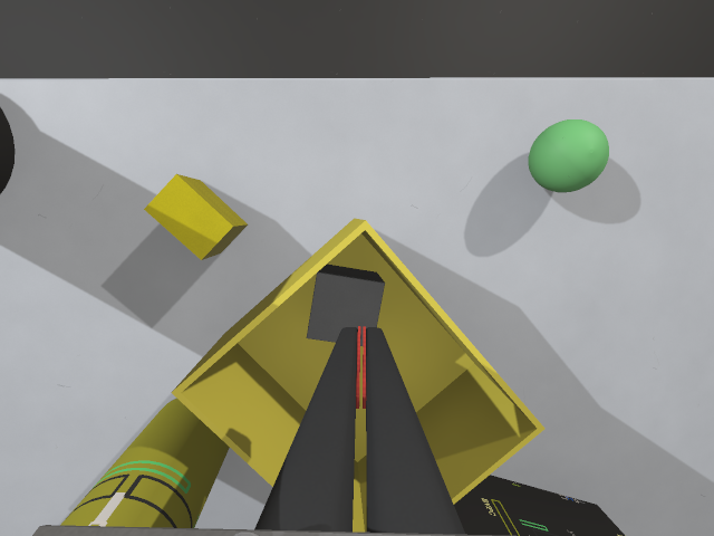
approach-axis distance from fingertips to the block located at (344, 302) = 68 millimeters
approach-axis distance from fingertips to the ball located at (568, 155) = 104 millimeters
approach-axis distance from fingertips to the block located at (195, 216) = 80 millimeters
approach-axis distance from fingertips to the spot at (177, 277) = 102 millimeters
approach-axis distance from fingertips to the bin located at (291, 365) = 88 millimeters
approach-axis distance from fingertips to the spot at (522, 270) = 122 millimeters
